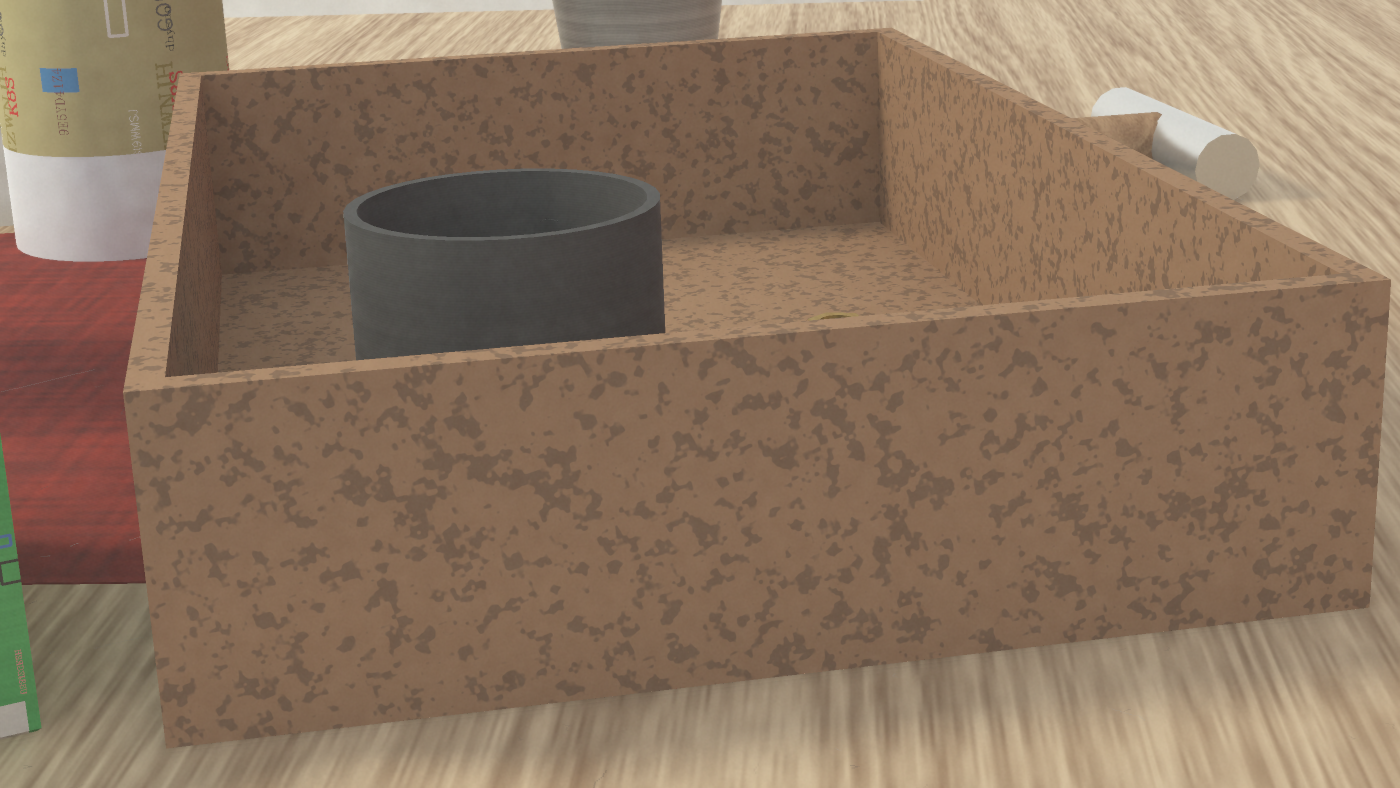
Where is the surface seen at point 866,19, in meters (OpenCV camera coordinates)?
(0.103, -0.231, 1.347)

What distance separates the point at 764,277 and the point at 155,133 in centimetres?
24.0

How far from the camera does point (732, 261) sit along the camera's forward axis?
0.779 m

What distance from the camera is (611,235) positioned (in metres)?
0.481

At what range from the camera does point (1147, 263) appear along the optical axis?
0.571 meters

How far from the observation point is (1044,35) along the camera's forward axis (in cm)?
126.4

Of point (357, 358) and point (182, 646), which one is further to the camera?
point (357, 358)

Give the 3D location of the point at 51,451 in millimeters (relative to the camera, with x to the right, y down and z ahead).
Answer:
(-182, 16, 614)

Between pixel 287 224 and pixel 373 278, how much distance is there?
12.22 inches

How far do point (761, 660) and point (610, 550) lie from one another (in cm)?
4.2

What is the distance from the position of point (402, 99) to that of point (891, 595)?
1.255 feet

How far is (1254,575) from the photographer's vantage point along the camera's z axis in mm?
474

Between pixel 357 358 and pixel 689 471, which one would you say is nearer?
pixel 689 471

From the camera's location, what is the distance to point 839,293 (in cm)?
73.4

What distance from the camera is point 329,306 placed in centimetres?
74.0

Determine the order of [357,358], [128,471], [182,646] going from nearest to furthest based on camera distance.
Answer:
[182,646] < [357,358] < [128,471]

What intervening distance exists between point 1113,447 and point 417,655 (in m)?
0.151

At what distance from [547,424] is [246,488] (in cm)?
6.0

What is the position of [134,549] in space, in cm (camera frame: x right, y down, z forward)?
(-14.0, 3.9, 54.1)

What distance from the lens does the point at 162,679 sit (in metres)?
0.433

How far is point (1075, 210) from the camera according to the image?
620mm

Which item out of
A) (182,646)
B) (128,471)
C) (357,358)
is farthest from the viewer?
(128,471)

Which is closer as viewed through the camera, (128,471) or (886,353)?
(886,353)
